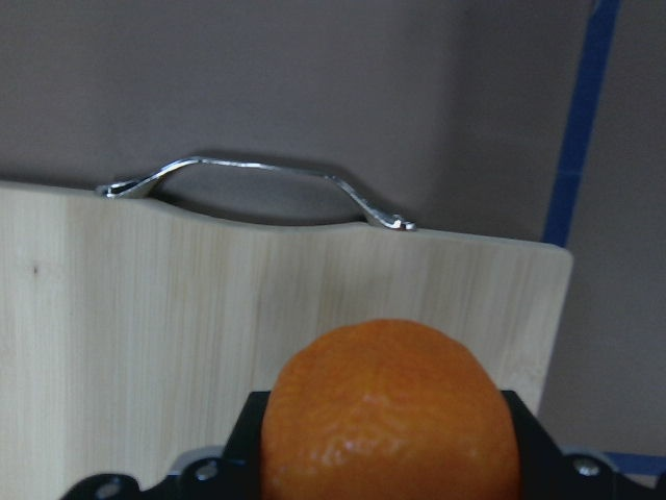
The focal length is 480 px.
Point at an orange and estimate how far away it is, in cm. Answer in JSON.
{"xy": [385, 410], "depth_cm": 11.6}
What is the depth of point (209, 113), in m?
0.196
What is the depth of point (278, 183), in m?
0.202
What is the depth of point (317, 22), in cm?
18.9
